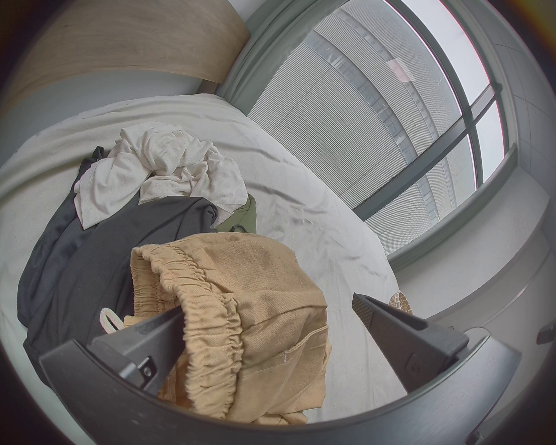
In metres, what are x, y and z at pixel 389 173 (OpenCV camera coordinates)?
(1.063, -0.472, 1.186)

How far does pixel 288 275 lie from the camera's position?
4.91 inches

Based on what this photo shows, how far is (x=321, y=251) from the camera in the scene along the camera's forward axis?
0.457 meters

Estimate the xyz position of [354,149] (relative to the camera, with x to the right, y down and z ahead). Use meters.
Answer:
(0.638, -0.616, 1.103)

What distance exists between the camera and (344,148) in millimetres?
1105

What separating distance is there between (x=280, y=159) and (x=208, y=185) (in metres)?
0.565

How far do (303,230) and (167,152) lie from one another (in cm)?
39.2

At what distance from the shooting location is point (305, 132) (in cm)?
105.8

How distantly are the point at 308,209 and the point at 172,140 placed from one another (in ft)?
1.570

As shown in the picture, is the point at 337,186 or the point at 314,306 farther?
the point at 337,186

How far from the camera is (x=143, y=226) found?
0.137 meters

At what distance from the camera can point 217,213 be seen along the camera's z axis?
0.740 feet

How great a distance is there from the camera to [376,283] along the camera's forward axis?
0.637m

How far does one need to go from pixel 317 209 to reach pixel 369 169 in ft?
3.182

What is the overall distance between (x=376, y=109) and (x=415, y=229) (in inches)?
55.86

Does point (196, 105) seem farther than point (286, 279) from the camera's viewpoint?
Yes

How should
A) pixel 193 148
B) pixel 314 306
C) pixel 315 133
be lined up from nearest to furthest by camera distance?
pixel 314 306 → pixel 193 148 → pixel 315 133

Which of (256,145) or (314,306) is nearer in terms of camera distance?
(314,306)

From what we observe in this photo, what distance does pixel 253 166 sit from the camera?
486 mm

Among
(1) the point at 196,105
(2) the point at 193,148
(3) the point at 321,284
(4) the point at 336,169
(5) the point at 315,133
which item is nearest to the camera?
(2) the point at 193,148

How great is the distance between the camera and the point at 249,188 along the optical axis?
39.5cm

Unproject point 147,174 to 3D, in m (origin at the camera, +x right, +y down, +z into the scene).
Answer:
(-0.188, -0.070, 0.166)

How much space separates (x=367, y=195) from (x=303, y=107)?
1.017 m
